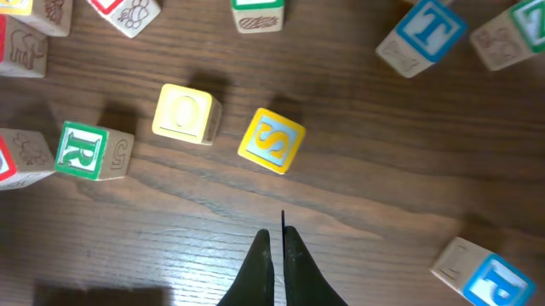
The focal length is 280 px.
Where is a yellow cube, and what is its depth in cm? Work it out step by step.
Position in the image: (275, 135)
Edges: (260, 165), (283, 117)
Size in the image = sqrt((283 - 260)^2 + (165 - 117)^2) = 53 px
Actual size: about 3.0 cm
Depth = focal length * actual size / size in the image = 280 * 3.0 / 53 = 15.8 cm
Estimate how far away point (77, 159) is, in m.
0.158
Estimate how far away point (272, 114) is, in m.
0.156
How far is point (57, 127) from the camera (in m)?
0.190
